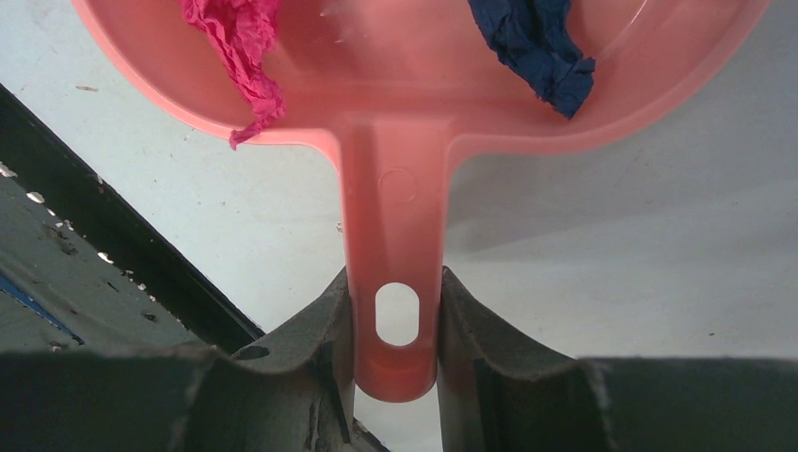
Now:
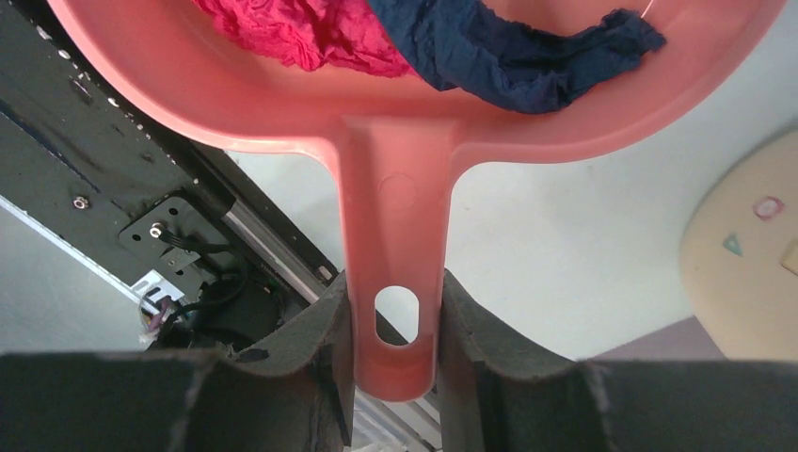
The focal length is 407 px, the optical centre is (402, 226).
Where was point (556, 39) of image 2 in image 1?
moved
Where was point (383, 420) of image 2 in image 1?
out of view
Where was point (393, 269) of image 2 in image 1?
moved
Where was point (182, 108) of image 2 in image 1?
moved
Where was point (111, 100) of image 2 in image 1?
[103, 254]
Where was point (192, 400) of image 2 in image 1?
on the gripper
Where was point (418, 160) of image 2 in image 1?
moved
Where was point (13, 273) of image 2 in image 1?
out of view
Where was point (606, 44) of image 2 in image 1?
moved
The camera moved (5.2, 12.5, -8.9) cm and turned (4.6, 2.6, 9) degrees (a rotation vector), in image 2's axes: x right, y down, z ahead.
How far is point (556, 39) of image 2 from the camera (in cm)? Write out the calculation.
Same point in image 1: it moved, so can't triangulate
Depth ≈ 9.8 cm
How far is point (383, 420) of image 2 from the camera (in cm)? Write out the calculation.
Same point in image 1: out of view, so can't triangulate
Depth ≈ 45.3 cm
